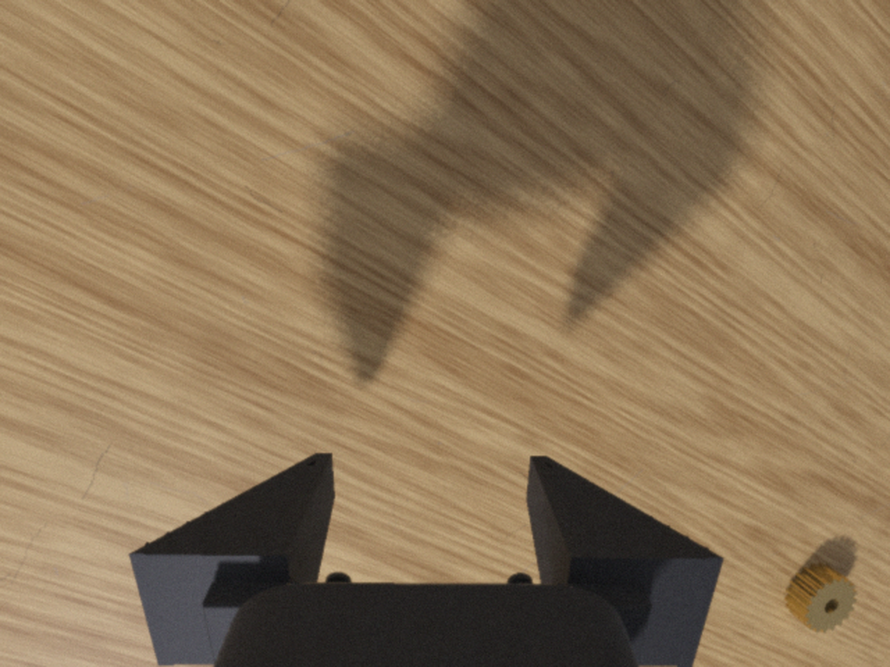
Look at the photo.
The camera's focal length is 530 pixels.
> what in-plane offset gets the end effector aligned with the gear in the wrist cam view
Reply in plain English.
To line the gripper up with the gear, it should move 6.6 in to the right and 3.8 in down.
> Along the viewing direction, how far away is the gear? Reply in plain English.
The gear has a depth from the camera of 9.0 in.
> In this camera frame, is the spot at pixel (798, 42) above or below where the gripper is pointing, i.e. should it move up or down? Reply in plain English.
Going by the hand-eye camera, the hand must shift toward the spot at pixel (798, 42) up.
> Q: lateral offset of the spot at pixel (798, 42) from the end effector's fingertips. Reply in plain English.
The side offset from the fingertips to the spot at pixel (798, 42) works out to 4.9 in to the right.
